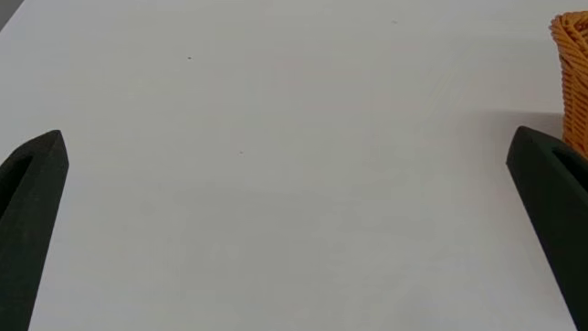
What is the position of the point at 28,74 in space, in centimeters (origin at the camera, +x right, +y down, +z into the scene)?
(-21.8, -7.4, 46.9)

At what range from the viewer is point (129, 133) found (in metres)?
0.426

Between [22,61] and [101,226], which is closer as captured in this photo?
[101,226]

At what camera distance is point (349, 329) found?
0.321 m

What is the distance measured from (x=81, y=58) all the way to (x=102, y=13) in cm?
8.3

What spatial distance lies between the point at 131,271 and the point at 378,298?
0.142 meters

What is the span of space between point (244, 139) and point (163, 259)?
12.6cm

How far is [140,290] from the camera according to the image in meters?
0.323

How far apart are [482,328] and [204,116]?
24.7 centimetres

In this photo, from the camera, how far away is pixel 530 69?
1.838 ft

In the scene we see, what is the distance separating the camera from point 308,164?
42.2 centimetres

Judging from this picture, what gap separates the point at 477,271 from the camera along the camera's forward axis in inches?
14.34

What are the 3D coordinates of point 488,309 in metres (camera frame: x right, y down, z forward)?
(0.111, 0.082, 0.343)

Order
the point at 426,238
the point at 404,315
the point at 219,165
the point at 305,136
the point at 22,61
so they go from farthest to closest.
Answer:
the point at 22,61
the point at 305,136
the point at 219,165
the point at 426,238
the point at 404,315

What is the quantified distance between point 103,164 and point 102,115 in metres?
0.057

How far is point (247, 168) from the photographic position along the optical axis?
0.411 m

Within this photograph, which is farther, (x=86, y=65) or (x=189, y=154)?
(x=86, y=65)

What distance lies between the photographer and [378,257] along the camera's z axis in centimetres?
36.3

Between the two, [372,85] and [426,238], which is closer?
[426,238]

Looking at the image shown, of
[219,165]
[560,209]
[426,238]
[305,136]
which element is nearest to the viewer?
[560,209]

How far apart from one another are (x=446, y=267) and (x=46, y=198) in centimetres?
30.2

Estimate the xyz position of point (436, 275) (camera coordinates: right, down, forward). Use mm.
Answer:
(85, 66, 358)

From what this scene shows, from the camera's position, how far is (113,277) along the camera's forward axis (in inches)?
12.90
